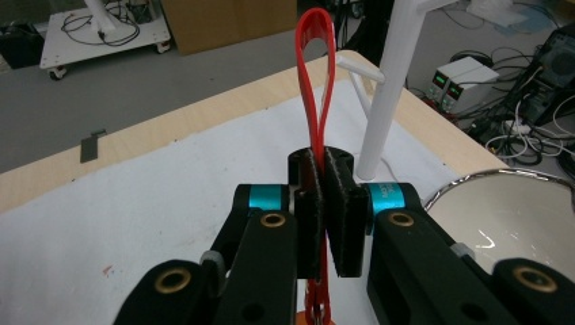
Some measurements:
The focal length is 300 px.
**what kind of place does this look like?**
It looks like a lab or workshop, with cables and electronics around a work table.

**Which of the side peg at pixel (361,69) and the point at (233,106) is at the front, depth-wise?**
The side peg at pixel (361,69) is closer.

**As seen in the photo, which lies farther from the camera: the red strap at pixel (316,75) or the shiny bowl at pixel (506,209)?**
The red strap, it's more distant.

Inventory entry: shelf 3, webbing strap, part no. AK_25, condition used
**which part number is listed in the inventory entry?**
AK_25

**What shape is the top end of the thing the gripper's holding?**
A narrow, rounded loop

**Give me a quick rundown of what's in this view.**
A black gripper with teal bands is pinching a looped red strap over a table with a white covering. A white post with a side peg stands just behind it, and a pale bowl with a shiny rim is at the right. Beyond the table there's a grey floor with a wheeled white platform, a cardboard-brown panel and a lot of cables and electronics.

